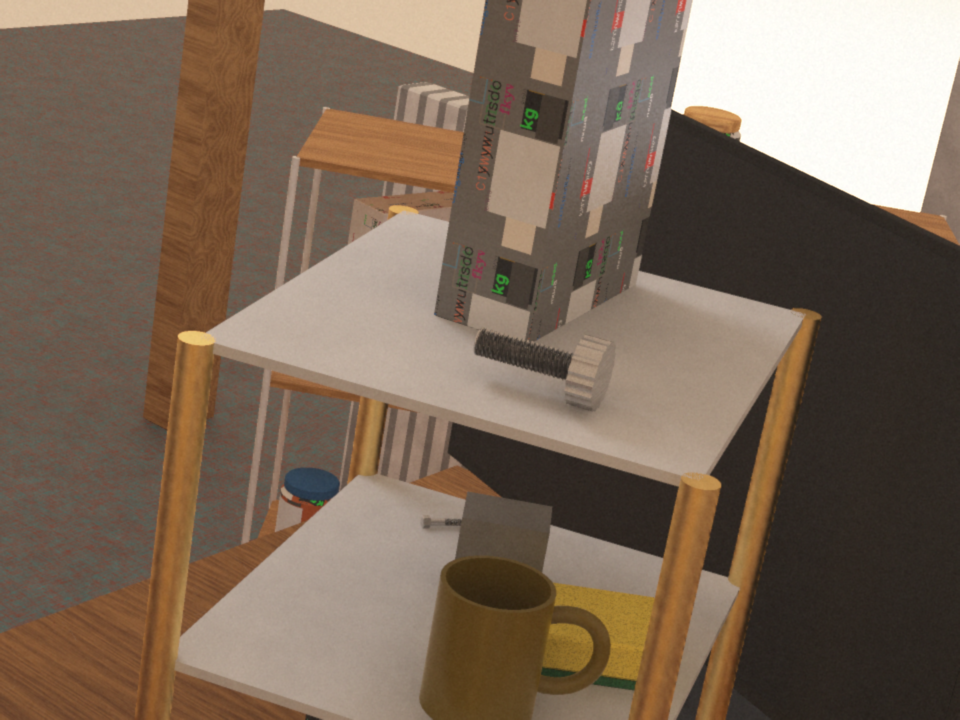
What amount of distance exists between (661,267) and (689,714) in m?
0.349

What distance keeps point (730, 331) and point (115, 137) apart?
4430 mm

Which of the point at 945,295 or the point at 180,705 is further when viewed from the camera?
the point at 180,705

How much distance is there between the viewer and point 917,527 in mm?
1259

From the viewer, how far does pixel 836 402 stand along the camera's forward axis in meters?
1.315

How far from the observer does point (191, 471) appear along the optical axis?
104.7 centimetres

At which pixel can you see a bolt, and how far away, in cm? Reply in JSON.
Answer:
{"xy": [438, 522], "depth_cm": 130.4}

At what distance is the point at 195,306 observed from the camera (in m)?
3.572

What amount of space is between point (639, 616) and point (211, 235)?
2.468 meters

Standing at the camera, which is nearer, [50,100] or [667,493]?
[667,493]

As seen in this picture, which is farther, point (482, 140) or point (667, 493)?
point (667, 493)

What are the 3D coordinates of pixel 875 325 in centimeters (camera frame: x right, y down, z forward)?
(26.1, -2.3, 127.9)

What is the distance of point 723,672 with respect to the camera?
1.319 m

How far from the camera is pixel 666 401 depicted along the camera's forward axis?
41.47 inches

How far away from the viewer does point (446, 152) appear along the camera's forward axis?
96.19 inches

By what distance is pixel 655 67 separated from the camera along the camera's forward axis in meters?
1.147

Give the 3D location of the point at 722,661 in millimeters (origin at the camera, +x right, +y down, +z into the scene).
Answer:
(165, 205, 1317)

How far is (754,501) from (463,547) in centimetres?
20.5
